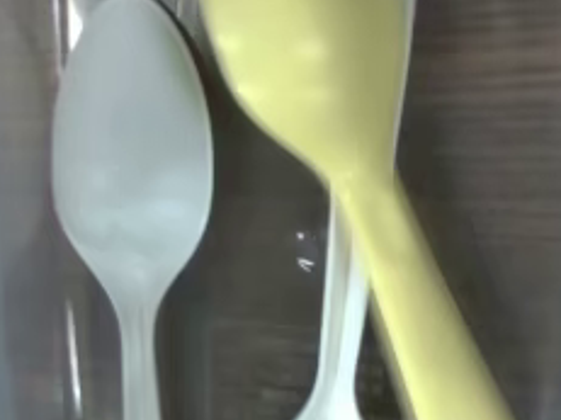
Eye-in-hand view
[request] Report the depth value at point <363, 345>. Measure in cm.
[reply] 16.5 centimetres
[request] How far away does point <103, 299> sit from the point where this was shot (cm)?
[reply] 18.1 centimetres
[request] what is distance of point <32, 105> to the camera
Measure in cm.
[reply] 17.3 centimetres
